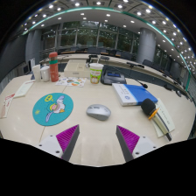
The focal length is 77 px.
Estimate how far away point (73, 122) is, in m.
0.268
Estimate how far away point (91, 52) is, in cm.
231.0
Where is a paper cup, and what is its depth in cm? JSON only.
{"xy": [95, 73], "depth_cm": 45.6}
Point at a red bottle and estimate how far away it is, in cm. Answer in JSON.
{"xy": [53, 67], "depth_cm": 44.0}
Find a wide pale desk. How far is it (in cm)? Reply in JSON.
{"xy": [105, 131], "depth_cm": 25.6}
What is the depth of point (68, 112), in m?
0.302
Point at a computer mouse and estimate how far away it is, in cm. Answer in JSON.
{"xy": [99, 111], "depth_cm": 28.8}
